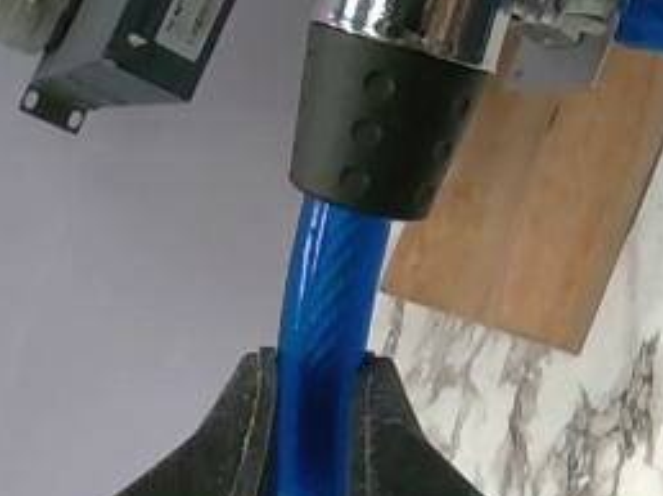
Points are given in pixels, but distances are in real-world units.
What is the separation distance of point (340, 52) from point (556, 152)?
566 mm

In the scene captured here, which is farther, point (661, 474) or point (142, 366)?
point (142, 366)

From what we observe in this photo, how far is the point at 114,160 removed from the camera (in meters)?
0.745

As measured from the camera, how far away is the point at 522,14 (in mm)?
125

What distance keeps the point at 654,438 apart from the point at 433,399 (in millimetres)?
195

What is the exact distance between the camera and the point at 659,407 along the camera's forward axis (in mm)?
533

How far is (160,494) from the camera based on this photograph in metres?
0.092

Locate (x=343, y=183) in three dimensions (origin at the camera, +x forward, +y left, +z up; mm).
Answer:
(127, -2, 8)

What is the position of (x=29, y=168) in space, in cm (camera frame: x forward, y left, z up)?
(71.7, 21.3, 5.6)

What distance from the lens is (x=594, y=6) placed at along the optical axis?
12.3 centimetres

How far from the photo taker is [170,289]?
2.528ft

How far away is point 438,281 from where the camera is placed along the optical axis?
0.725 meters

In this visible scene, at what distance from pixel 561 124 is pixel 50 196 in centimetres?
36.2

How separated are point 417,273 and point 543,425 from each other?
0.186 metres

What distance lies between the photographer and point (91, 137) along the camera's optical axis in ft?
2.416

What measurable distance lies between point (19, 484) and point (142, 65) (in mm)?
400

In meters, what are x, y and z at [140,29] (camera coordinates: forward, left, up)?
(0.434, 0.082, 0.093)

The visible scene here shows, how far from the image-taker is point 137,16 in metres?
0.433

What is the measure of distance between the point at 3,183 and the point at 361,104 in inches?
24.84
